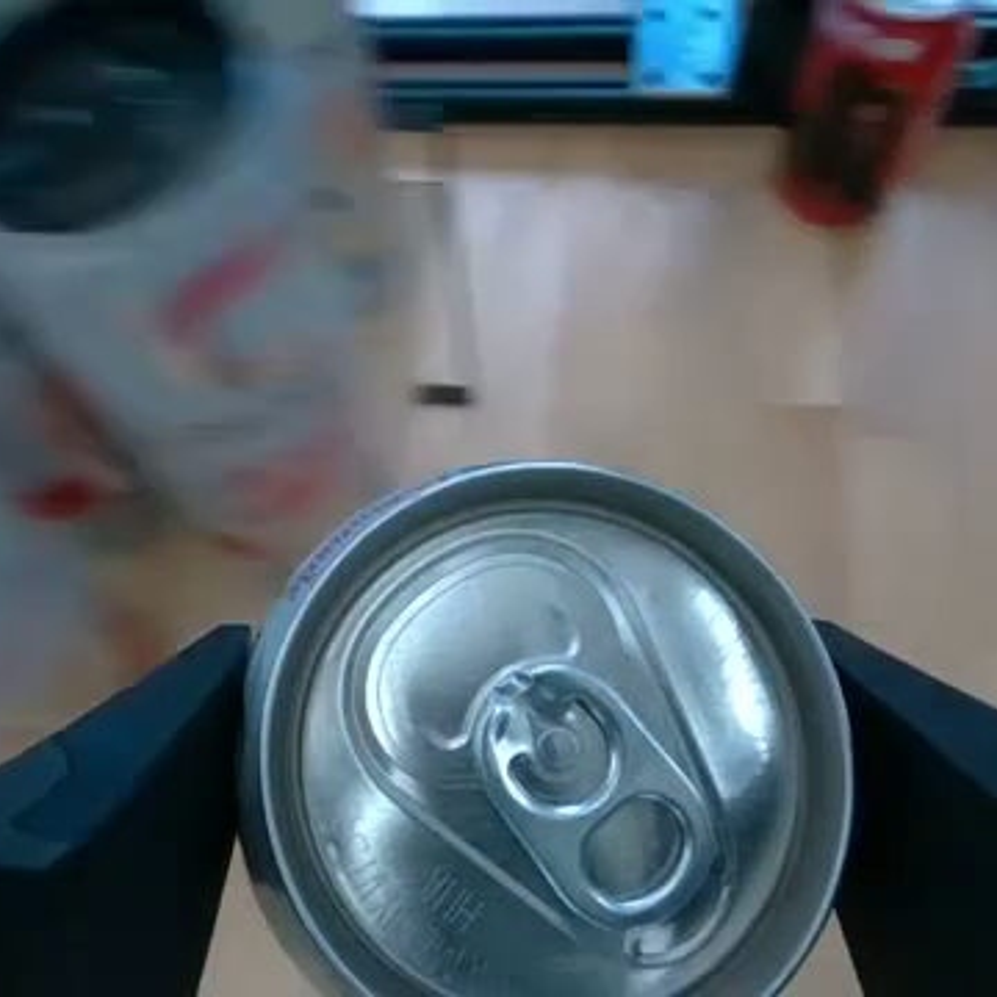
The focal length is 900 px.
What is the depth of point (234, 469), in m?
0.196
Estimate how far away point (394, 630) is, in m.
0.090
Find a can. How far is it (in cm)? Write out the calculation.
Location: (549, 785)
Endpoints: (247, 729), (846, 729)
Span in the image = 846 - 247 = 599 px
Actual span ≈ 5.6 cm
Distance = focal length × actual span / span in the image = 900 × 5.6 / 599 = 8.4 cm
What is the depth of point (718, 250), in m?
0.480
